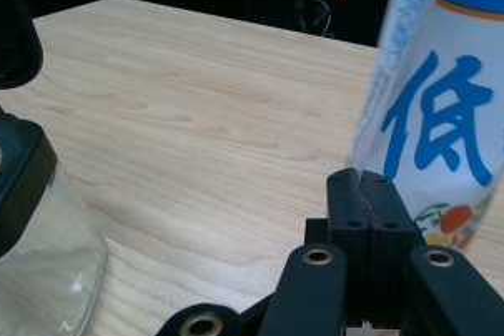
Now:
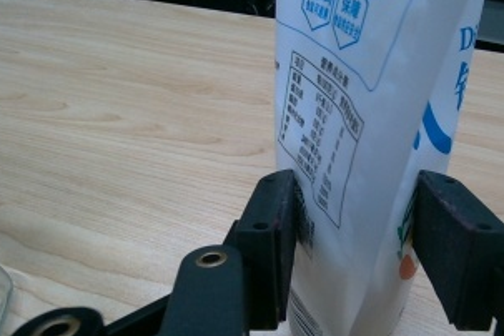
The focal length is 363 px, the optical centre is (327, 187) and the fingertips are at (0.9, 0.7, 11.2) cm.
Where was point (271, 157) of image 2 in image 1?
[323, 164]
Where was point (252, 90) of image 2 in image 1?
[305, 103]
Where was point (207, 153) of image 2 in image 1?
[265, 156]
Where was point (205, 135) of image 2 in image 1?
[263, 140]
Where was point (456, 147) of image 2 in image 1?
[501, 171]
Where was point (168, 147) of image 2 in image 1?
[232, 148]
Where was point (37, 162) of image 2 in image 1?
[123, 152]
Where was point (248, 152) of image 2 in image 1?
[301, 157]
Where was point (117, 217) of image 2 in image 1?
[188, 204]
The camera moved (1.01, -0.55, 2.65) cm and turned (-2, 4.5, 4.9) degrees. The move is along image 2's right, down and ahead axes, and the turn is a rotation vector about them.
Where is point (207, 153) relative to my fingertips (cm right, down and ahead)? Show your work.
Match in image 1: (265, 156)
Lens distortion: small
Without the rotation = (265, 156) rotated by (2, -4.5, -4.9) degrees = (232, 149)
Shift in x = 232 − 207 = 25 px
Pixels from centre = 232 − 327 = -95 px
Depth = (focal length × move right − pixels from centre × move ahead) / shift = (363 × 1.01 − (-95) × 2.65) / 25 = (366.63 − (-251.75)) / 25 = 618.38 / 25 = 24.7 cm
Right of the camera = (x − centre x) × depth / focal length = (207 − 327) × 24.7 / 363 = -8.2 cm
Down from the camera = (y − centre y) × depth / focal length = (153 − 187) × 24.7 / 363 = -2.3 cm
Offset = (right, down, depth) − fingertips = (-8.2, -2.3, 24.7) − (0.9, 0.7, 11.2) = (-9.1, -3.0, 13.5) cm
Between the fingers? no
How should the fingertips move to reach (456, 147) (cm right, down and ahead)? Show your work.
Match in image 1: (501, 171)
Lens distortion: small
Without the rotation = (501, 171) rotated by (2, -4.5, -4.9) degrees = (465, 146)
Shift in x = 465 − 456 = 9 px, too small to triangulate
Depth by eye ≈ 25.6 cm
Right of the camera = (x − centre x) × depth / focal length = (456 − 327) × 25.6 / 363 = 9.1 cm
Down from the camera = (y − centre y) × depth / focal length = (147 − 187) × 25.6 / 363 = -2.8 cm
Offset = (right, down, depth) − fingertips = (9.1, -2.8, 25.6) − (0.9, 0.7, 11.2) = (8.2, -3.5, 14.4) cm
Between the fingers? no
